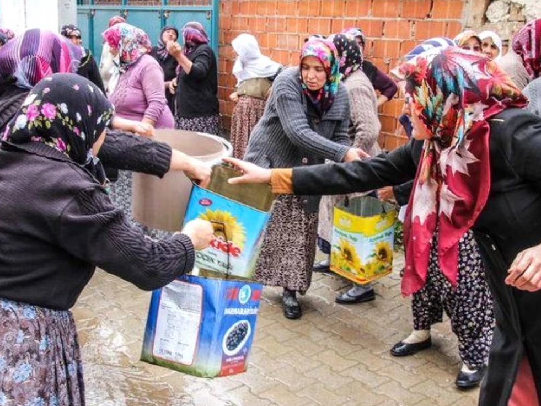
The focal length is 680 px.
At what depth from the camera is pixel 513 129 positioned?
2199 mm

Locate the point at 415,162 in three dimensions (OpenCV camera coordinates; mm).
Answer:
(595, -166, 2786)

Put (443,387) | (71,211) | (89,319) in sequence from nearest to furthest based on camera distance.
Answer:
(71,211)
(443,387)
(89,319)

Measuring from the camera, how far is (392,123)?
20.6 feet

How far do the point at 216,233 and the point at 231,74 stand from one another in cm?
606

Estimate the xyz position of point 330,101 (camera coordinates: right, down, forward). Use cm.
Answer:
(38, -65, 434)

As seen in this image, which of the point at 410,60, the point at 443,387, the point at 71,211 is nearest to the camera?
the point at 71,211

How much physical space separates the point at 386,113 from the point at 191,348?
13.7 ft

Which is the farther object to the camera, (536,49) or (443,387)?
(536,49)

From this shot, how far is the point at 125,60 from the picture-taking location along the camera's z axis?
19.0ft

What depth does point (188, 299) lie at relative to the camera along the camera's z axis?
264 cm

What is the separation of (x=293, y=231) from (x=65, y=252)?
2.46m

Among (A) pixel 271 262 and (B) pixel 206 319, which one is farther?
(A) pixel 271 262

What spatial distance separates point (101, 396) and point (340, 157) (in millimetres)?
1831

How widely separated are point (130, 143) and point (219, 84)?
20.1 ft

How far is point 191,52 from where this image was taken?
24.9 feet

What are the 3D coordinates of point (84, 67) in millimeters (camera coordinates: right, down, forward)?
(-1627, -1181, 5918)

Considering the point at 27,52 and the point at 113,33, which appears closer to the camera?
the point at 27,52

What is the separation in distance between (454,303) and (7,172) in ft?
8.11

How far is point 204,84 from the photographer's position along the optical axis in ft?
24.6

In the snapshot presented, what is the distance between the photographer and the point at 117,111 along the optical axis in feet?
18.7

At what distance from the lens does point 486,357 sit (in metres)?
3.69

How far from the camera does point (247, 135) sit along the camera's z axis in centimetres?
681
